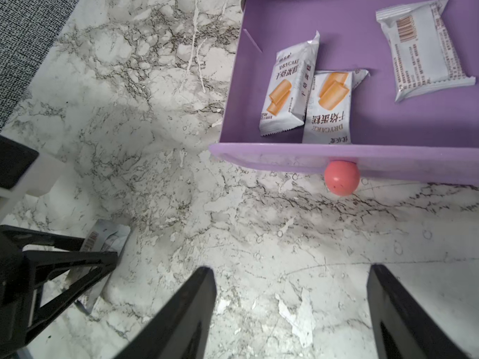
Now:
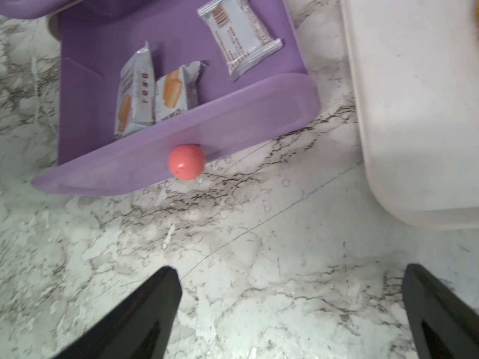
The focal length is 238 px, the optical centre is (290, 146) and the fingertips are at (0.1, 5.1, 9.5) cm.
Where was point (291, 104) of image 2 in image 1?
out of view
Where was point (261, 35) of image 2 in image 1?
[452, 66]
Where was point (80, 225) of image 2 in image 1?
[208, 177]
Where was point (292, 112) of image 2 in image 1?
out of view
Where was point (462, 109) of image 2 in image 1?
out of view
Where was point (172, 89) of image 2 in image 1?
[333, 91]
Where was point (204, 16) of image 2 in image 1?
[383, 22]
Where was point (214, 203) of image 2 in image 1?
[339, 217]
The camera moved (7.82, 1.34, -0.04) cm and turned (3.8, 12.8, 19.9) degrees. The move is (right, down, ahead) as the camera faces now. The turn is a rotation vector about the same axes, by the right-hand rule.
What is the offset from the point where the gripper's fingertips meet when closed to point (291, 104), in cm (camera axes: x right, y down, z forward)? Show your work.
In image 1: out of view, so can't triangulate
Depth by eye ≈ 14.8 cm
Right of the camera = (x - centre x) × depth / focal length = (291 - 290) × 14.8 / 238 = 0.1 cm
Down from the camera = (y - centre y) × depth / focal length = (104 - 146) × 14.8 / 238 = -2.6 cm
From the fingertips = (right, down, depth) - fingertips = (0.1, -2.6, 14.8) - (0.1, 5.1, 9.5) = (0.0, -7.7, 5.3) cm
If I closed now, would that point be between the fingertips? no
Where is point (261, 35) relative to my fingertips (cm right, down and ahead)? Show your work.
In image 1: (452, 66)
Lens distortion: small
Corrected for the turn = (452, 66) rotated by (-3.8, -12.8, -19.9) degrees = (353, 54)
Shift in x = 353 - 261 = 92 px
Pixels from centre = 353 - 290 = 63 px
Depth = (focal length × move right - pixels from centre × move ahead) / shift = (238 × 7.82 - 63 × (-0.04)) / 92 = (1861.16 - (-2.52)) / 92 = 1863.68 / 92 = 20.3 cm
Right of the camera ≈ -2.4 cm
Down from the camera ≈ -8.9 cm
From the fingertips = (right, down, depth) - fingertips = (-2.4, -8.9, 20.3) - (0.1, 5.1, 9.5) = (-2.5, -14.0, 10.8) cm
If I closed now, would that point be between the fingertips? no
